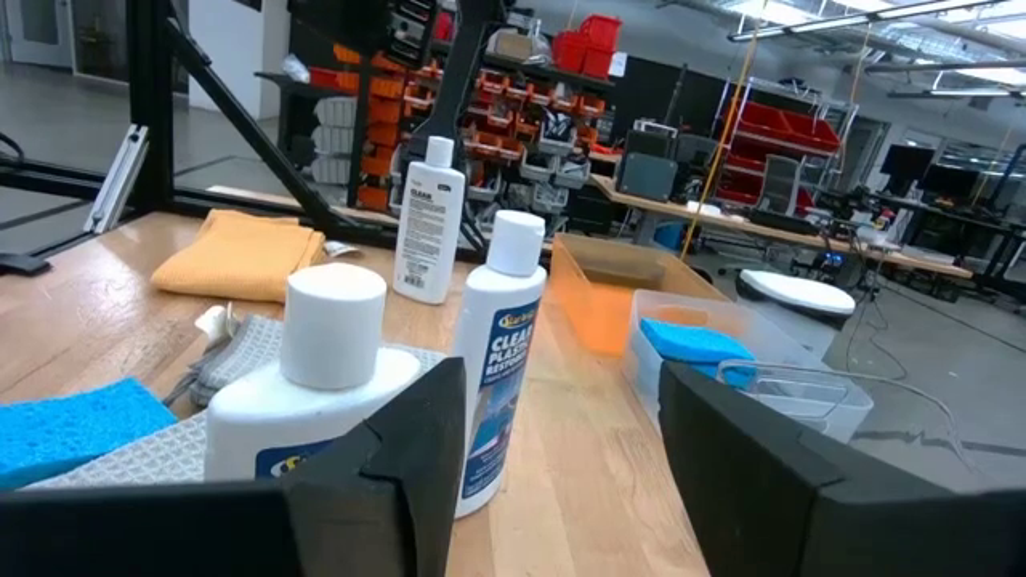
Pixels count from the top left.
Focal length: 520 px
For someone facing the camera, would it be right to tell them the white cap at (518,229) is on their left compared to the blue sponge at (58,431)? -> yes
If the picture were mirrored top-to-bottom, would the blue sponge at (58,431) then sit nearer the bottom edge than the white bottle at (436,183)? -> no
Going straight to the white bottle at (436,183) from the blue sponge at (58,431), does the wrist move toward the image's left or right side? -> right
